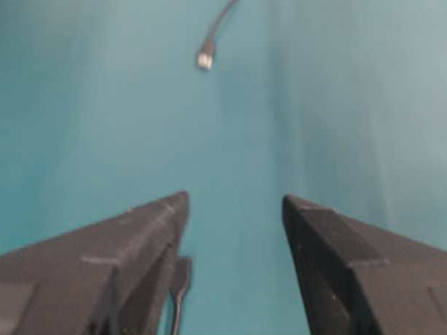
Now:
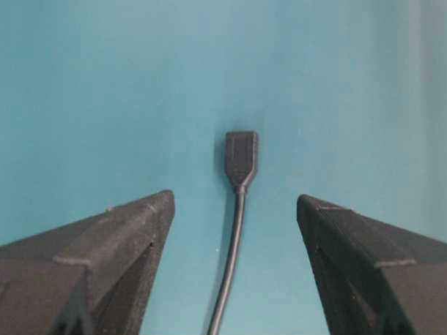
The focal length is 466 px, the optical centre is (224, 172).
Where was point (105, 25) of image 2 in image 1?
[83, 170]
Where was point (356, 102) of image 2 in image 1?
[261, 225]
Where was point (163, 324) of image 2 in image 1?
out of view
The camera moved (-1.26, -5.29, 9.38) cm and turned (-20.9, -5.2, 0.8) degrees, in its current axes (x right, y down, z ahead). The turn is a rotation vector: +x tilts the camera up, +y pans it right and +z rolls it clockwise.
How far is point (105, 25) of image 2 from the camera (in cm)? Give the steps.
Same point in image 1: (83, 170)
Lens distortion: small
With the camera's turn undone = (83, 170) rotated by (20.9, 5.2, -0.8) degrees = (119, -4)
Parallax in y = -4 - 25 = -29 px
Pixels from centre = -4 - 172 = -176 px
Depth = (focal length * move down - pixels from centre * move ahead) / parallax = (466 * (-5.29) - (-176) * 9.38) / (-29) = (-2465.14 - (-1650.88)) / (-29) = -814.26 / (-29) = 28.1 cm
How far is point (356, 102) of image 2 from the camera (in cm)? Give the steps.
Same point in image 1: (261, 225)
Lens distortion: small
With the camera's turn undone = (261, 225) rotated by (20.9, 5.2, -0.8) degrees = (306, 51)
Parallax in y = 51 - 102 = -51 px
Pixels from centre = 51 - 172 = -121 px
Depth = (focal length * move down - pixels from centre * move ahead) / parallax = (466 * (-5.29) - (-121) * 9.38) / (-51) = (-2465.14 - (-1134.98)) / (-51) = -1330.16 / (-51) = 26.1 cm
